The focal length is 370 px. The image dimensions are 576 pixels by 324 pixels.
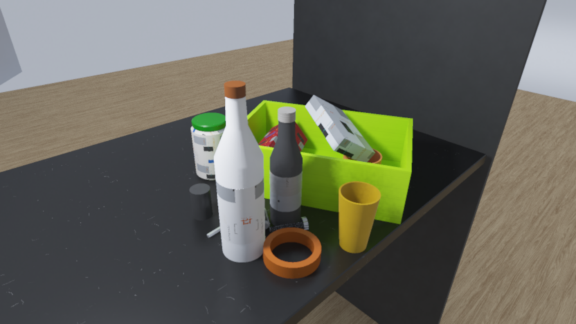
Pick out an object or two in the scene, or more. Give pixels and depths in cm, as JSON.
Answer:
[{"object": "box", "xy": [339, 130], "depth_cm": 74.1}, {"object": "bottle", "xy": [285, 171], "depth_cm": 64.7}, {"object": "cup", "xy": [357, 214], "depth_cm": 60.3}, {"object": "jar", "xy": [207, 142], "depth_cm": 80.0}]

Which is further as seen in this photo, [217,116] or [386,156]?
[386,156]

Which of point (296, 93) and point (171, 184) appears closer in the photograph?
point (171, 184)

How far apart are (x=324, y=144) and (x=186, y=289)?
53.4 cm

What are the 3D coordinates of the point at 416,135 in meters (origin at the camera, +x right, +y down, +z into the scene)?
(0.376, -0.076, 1.083)

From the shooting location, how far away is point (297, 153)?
649mm

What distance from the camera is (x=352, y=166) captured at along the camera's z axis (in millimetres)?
698

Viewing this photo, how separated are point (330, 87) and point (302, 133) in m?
0.462

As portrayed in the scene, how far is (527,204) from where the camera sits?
2.382 metres

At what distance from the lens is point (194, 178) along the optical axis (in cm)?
86.1

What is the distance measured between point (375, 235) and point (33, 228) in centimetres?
64.6

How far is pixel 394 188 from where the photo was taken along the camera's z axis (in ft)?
2.277

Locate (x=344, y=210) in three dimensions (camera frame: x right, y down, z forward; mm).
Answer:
(94, 81, 615)

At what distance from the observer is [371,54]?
1174 mm

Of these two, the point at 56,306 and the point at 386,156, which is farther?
the point at 386,156

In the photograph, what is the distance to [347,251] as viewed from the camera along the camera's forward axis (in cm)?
65.8

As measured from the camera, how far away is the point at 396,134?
2.972 feet

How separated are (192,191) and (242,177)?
0.198m
